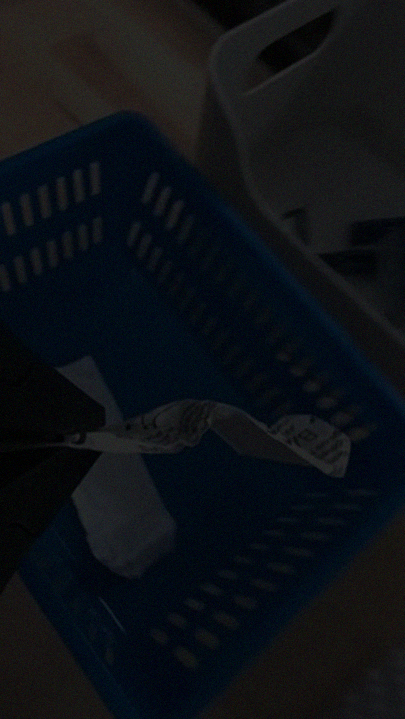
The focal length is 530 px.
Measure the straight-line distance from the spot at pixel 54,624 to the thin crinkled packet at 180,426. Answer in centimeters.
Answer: 5.5 cm
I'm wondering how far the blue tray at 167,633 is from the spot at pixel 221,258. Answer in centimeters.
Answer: 12.1 cm
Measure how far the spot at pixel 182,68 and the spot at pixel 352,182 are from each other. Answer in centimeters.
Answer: 10.8 cm
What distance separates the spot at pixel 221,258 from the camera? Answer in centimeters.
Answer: 18.2 cm
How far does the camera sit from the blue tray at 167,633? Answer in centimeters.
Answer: 15.2 cm
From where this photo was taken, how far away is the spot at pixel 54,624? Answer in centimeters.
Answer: 11.2 cm
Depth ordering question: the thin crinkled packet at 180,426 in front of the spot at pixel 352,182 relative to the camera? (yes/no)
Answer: Yes
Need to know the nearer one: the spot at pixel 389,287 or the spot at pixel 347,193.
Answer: The spot at pixel 389,287
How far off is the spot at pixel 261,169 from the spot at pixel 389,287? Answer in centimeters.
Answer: 8.7 cm
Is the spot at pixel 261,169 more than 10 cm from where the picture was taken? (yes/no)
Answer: Yes
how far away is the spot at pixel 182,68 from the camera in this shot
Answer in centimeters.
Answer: 28.2 cm
